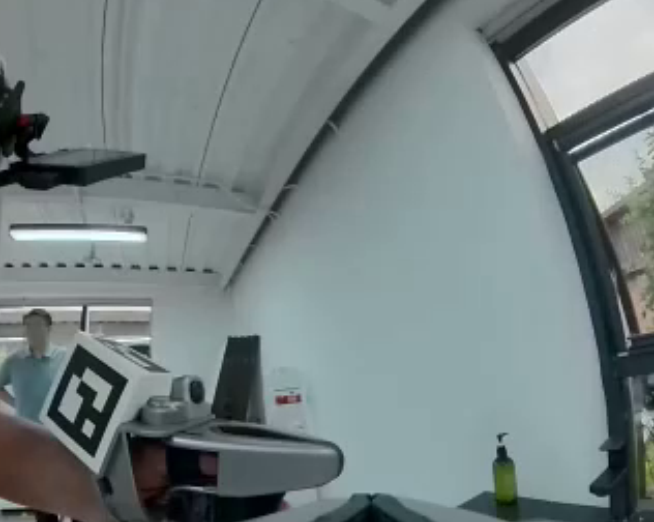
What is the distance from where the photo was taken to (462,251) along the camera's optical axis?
1066 mm

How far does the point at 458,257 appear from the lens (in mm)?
1075

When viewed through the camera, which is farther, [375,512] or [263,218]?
[263,218]

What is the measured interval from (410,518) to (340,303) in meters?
1.65

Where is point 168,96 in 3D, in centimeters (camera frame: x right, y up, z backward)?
(-96.2, 103.2, -184.2)

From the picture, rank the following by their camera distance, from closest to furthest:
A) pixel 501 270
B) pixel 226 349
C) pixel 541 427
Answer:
1. pixel 541 427
2. pixel 501 270
3. pixel 226 349

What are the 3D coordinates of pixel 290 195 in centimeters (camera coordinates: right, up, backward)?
(-28.5, 51.4, -253.3)

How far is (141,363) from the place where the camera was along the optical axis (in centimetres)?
19.3

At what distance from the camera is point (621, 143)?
2.769 feet

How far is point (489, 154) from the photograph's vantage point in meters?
1.03

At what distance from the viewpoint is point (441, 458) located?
0.94 m

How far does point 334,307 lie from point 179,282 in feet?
9.58

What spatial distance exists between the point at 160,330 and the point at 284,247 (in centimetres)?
219.7

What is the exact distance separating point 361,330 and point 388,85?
1.28 m

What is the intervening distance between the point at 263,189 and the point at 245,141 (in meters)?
0.43

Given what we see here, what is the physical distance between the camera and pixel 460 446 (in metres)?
0.88

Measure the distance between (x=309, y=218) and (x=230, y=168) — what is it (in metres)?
0.83

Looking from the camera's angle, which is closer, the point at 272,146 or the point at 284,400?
the point at 284,400

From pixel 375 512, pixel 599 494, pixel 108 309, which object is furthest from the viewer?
pixel 108 309

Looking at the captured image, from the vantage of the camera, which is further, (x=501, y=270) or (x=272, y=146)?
(x=272, y=146)

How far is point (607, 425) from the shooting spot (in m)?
0.62

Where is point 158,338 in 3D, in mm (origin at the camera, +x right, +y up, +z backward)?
(-2066, -846, -3544)

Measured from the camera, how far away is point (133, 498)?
0.13 meters
